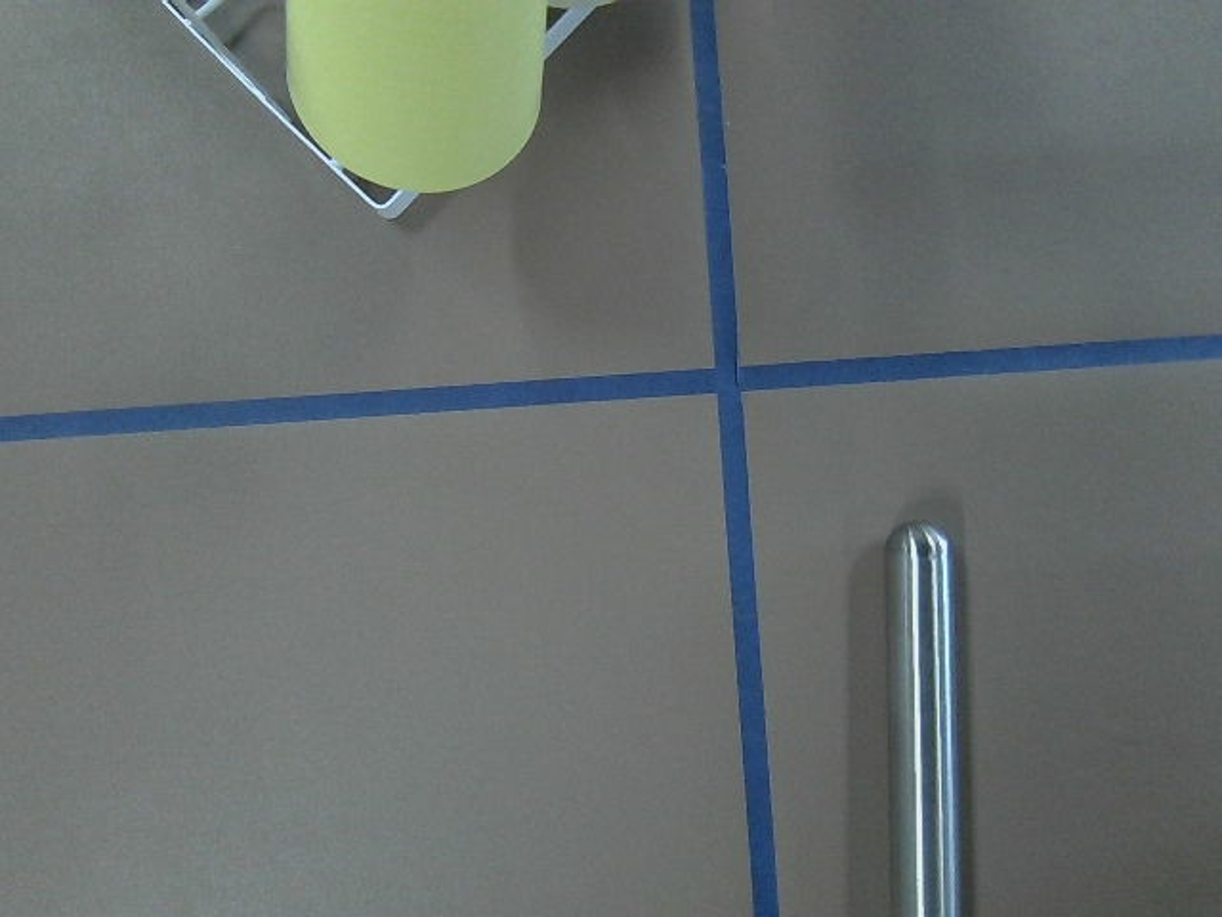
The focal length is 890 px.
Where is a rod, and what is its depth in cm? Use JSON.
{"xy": [923, 640], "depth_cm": 33.5}
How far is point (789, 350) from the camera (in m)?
0.349
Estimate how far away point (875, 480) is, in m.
0.348
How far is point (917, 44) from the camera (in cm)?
35.0
